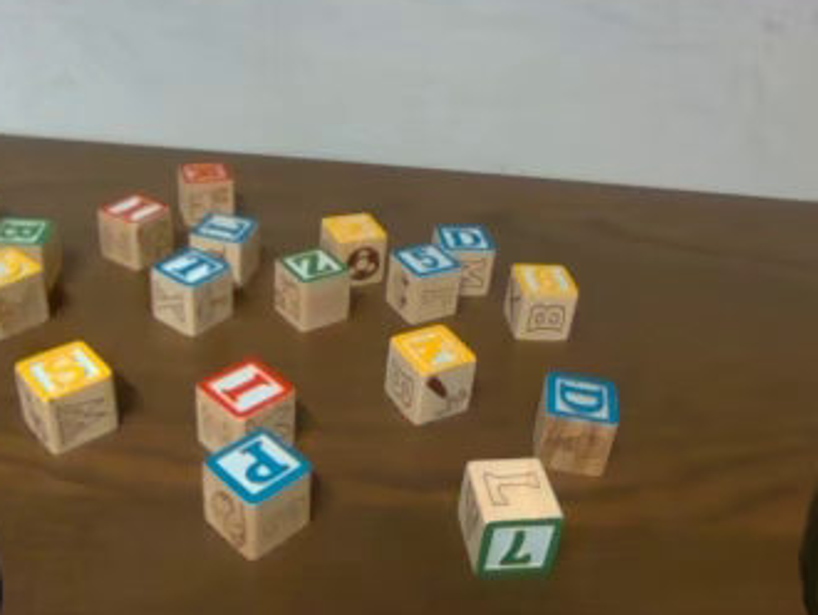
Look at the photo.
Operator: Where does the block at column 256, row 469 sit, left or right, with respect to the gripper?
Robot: My answer: left.
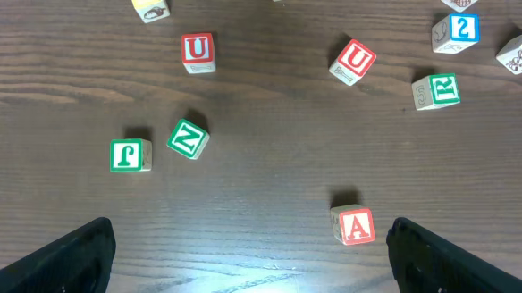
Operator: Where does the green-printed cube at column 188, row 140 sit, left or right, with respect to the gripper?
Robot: My answer: left.
